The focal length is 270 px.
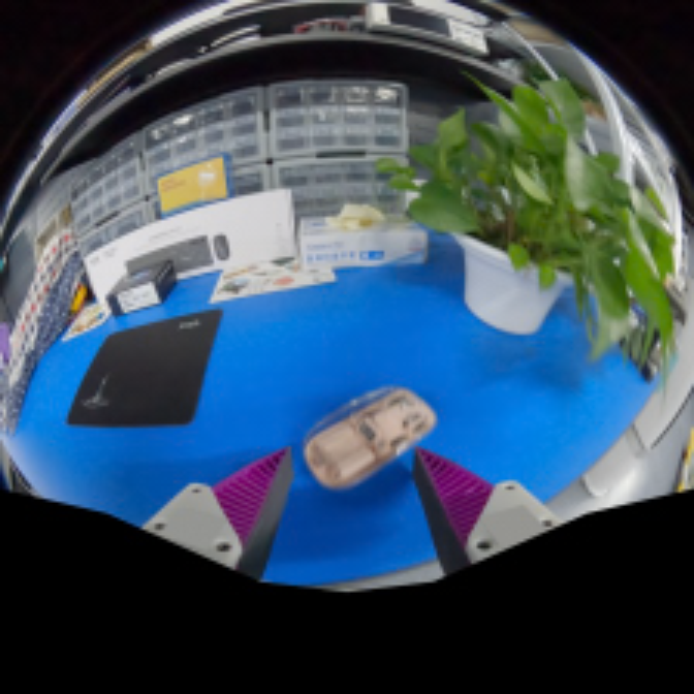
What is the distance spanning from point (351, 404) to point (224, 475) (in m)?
0.129

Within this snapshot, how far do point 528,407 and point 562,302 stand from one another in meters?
0.305

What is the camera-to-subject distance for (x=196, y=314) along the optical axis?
1.215 feet

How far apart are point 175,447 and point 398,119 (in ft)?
2.167

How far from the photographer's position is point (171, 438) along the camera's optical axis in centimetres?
21.1

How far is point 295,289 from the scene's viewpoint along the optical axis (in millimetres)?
413

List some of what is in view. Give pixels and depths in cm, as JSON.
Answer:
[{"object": "black mouse mat", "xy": [144, 376], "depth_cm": 27.0}, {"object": "white pot", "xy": [518, 289], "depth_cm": 26.3}]

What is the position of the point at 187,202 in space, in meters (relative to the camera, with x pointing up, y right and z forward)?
(0.268, -0.301, 0.388)

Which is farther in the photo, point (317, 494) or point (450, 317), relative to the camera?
point (450, 317)

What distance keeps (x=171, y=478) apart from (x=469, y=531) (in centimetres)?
23.1

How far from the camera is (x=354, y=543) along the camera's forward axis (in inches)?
5.86

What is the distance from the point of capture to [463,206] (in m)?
0.241

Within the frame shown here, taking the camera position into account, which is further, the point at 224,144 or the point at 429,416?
the point at 224,144

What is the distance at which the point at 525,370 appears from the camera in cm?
26.2

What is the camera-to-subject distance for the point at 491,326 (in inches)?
12.77

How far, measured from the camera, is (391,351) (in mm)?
296

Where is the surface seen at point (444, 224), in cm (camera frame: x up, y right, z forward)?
(12.8, 10.2, 25.2)

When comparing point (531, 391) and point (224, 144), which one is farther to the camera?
point (224, 144)
